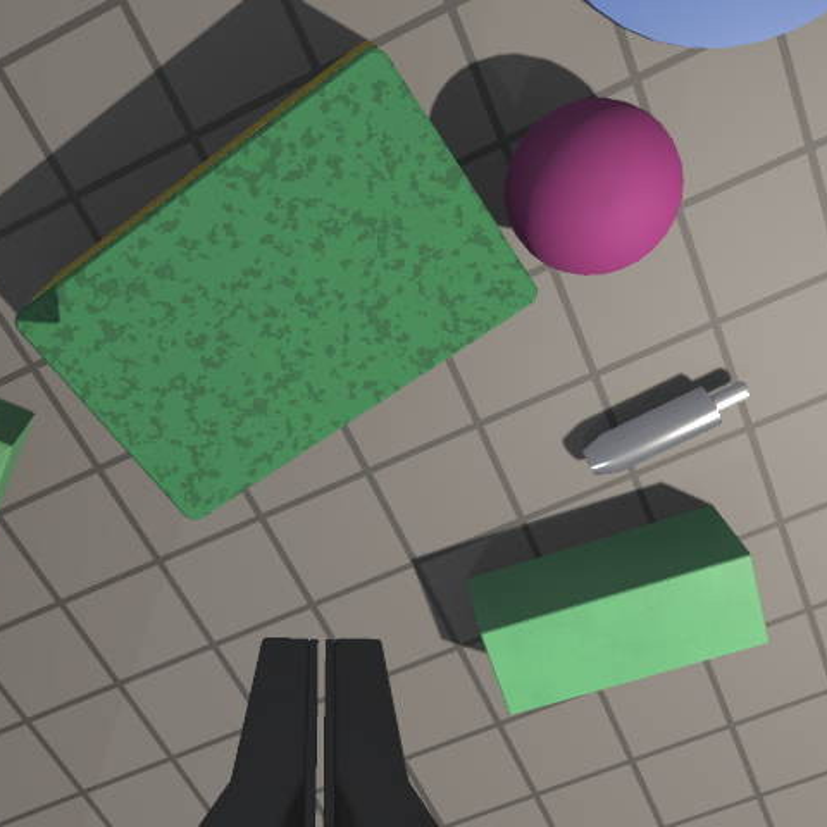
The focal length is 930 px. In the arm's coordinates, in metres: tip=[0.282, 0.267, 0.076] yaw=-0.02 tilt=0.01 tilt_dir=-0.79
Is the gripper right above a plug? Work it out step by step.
Plug: pixel (662, 428)
Going straight down, the gripper lands at: (322, 415)
Gap right in the image ≈ 0.099 m
Gap up in the image ≈ -0.014 m
Image right, in the arm's axes = (cos(yaw), sin(yaw)) = (cos(-0.02), sin(-0.02)) = (1.000, -0.020)
Image up, in the arm's axes = (-sin(yaw), cos(yaw)) = (0.020, 1.000)
Move = gap right · image right + gap up · image up = 0.099 · (1.000, -0.020) + (-0.014) · (0.020, 1.000) = (0.099, -0.016) m
Target = tip + move = (0.282, 0.267) + (0.099, -0.016) = (0.381, 0.251) m
Distance to move = √(0.099² + (-0.016)²) = 0.100 m
Lined up (within 0.02 m)? 0.100 ≥ 0.02, so no
